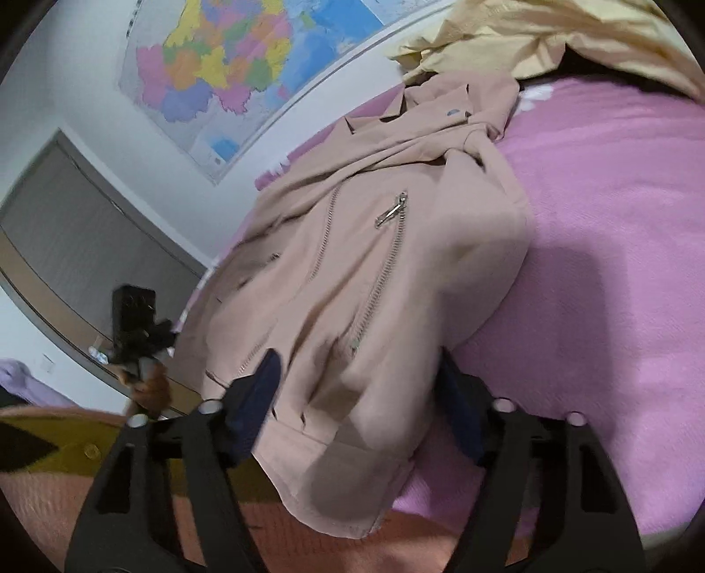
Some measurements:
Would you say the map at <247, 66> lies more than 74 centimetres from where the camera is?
no
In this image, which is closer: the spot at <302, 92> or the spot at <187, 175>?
The nearer one is the spot at <302, 92>.
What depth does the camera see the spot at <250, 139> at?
Maybe 62.5 centimetres.
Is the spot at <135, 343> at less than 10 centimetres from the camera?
no
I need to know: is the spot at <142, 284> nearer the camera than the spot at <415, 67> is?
no
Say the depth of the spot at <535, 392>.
9.1 centimetres.
